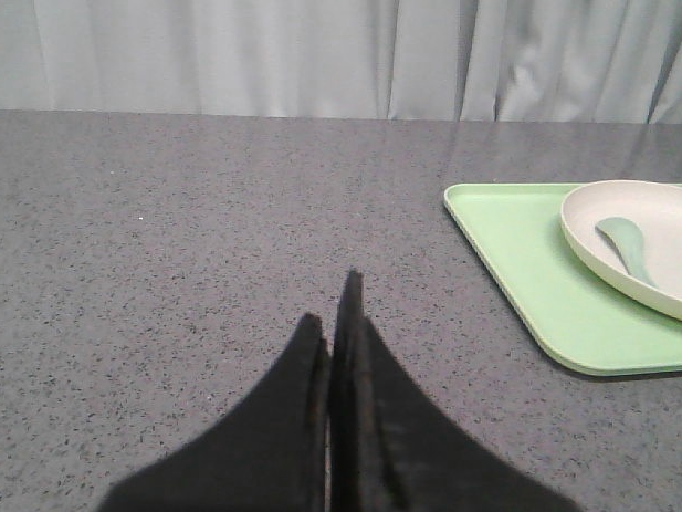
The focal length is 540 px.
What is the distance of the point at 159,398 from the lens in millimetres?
320

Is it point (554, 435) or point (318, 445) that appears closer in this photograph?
point (318, 445)

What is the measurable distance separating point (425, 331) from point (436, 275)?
0.238ft

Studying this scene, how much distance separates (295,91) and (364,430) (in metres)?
0.705

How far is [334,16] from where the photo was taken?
68.6cm

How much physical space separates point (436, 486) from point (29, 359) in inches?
13.50

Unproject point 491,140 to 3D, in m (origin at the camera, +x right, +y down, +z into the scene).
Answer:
(0.203, -0.155, 0.727)

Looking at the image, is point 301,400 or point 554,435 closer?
point 301,400

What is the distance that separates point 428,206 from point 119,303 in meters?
0.305

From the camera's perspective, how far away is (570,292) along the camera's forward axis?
436mm

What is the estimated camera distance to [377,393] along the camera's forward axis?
8.2 cm

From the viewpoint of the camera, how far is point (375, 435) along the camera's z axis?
7.3 cm

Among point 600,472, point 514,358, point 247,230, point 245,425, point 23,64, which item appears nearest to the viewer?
point 245,425

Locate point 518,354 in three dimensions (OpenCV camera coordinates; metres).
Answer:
(0.121, 0.067, 0.373)

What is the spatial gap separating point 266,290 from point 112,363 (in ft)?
0.387

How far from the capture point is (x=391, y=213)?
0.529m

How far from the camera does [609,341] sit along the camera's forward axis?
388mm

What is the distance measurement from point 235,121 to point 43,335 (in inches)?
17.02

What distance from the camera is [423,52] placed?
0.725m

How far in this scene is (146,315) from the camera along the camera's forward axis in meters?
0.378

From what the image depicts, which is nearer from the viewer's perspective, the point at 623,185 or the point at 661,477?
the point at 661,477

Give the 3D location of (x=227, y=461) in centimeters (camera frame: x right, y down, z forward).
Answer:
(-1.3, 2.3, 6.3)

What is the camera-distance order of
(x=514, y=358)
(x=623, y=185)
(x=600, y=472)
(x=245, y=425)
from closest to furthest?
(x=245, y=425), (x=600, y=472), (x=514, y=358), (x=623, y=185)
